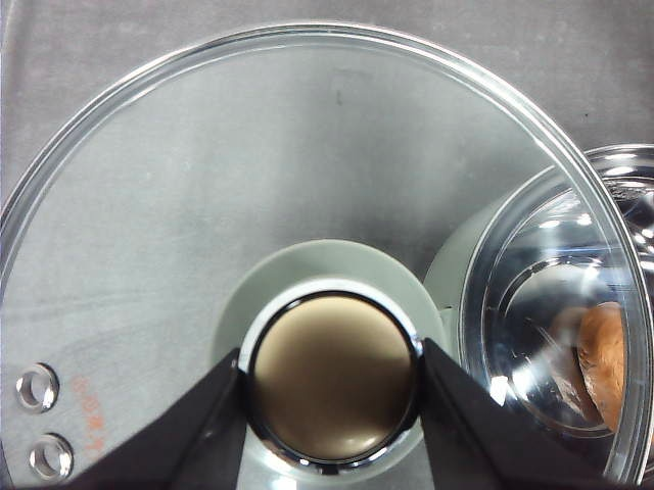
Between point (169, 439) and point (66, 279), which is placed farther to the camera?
point (66, 279)

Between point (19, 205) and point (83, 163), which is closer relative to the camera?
point (19, 205)

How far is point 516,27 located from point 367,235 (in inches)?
10.53

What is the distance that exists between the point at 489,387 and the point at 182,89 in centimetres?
38.3

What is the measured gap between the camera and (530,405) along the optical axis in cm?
35.7

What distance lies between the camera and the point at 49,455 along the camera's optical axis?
1.223 feet

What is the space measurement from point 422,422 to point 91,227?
0.394 metres

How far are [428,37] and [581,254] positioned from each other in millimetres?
259

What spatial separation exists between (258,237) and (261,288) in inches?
11.78

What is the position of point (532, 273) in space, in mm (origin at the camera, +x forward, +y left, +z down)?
(373, -154, 23)

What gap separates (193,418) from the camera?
87 millimetres

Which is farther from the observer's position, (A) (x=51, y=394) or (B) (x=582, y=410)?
(A) (x=51, y=394)

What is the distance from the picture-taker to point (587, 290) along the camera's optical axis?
14.72 inches

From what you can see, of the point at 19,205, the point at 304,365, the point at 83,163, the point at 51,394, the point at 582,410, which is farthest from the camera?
the point at 83,163

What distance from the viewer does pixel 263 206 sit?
1.399ft

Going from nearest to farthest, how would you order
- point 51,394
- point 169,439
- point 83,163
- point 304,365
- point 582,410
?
1. point 169,439
2. point 304,365
3. point 582,410
4. point 51,394
5. point 83,163

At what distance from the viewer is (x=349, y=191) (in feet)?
1.412

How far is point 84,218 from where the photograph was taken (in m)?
0.421

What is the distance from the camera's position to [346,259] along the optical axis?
0.125 meters

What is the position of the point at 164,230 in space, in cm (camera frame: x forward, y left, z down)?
(42.0, 15.9, -1.3)

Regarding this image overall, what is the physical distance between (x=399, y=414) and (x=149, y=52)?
468mm

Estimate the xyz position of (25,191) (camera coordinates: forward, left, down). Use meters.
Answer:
(0.157, 0.106, -0.018)

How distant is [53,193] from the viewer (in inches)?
16.79
